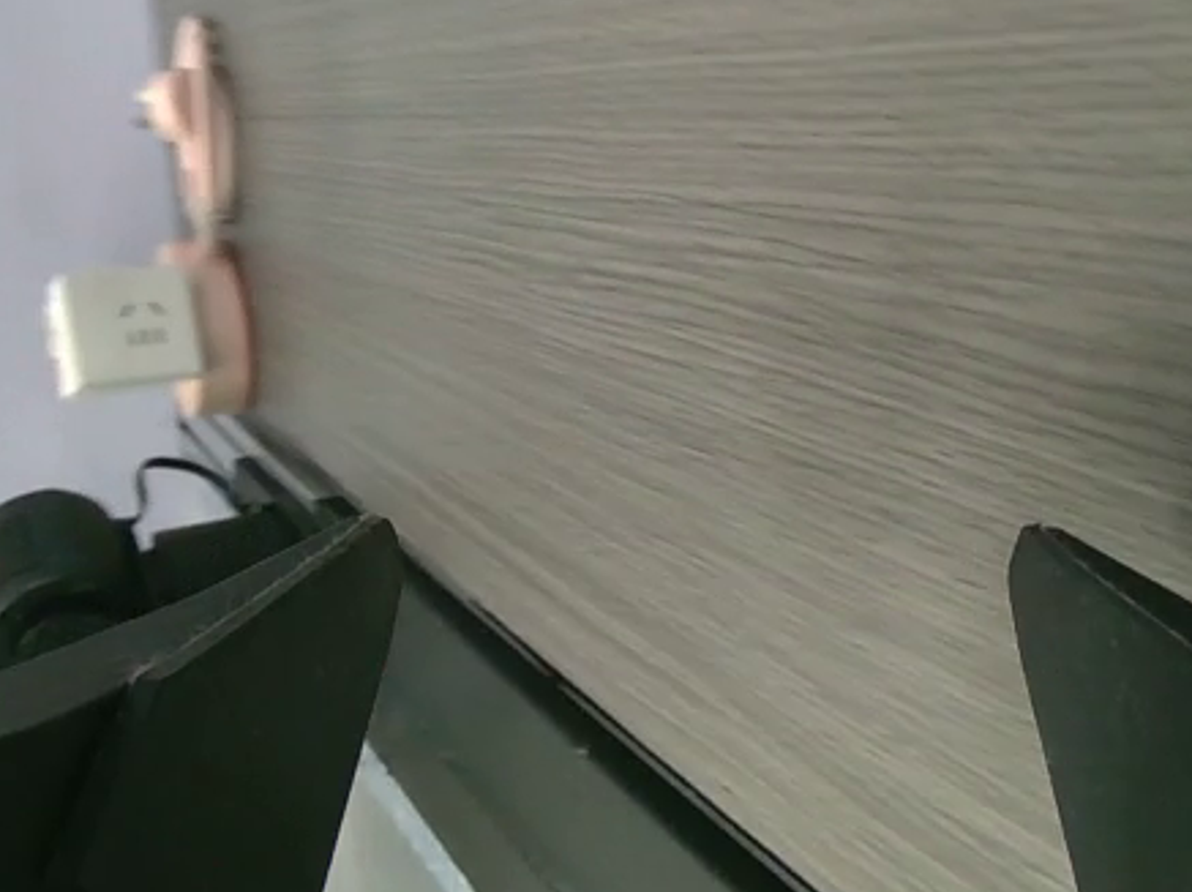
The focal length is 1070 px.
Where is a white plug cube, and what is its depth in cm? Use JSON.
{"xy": [124, 325], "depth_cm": 54.6}
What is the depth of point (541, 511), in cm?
32.4
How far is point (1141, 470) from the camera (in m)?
0.156
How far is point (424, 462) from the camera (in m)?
0.399
